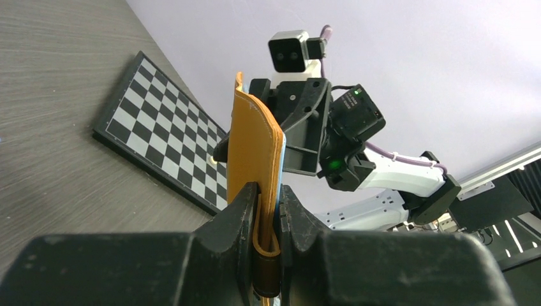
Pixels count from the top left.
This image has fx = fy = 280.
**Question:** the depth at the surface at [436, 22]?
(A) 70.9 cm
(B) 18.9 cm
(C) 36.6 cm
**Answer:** (A) 70.9 cm

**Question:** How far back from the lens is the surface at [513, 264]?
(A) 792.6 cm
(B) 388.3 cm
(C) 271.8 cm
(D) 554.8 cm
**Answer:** (B) 388.3 cm

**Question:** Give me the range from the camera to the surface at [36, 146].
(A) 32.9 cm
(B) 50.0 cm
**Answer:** (A) 32.9 cm

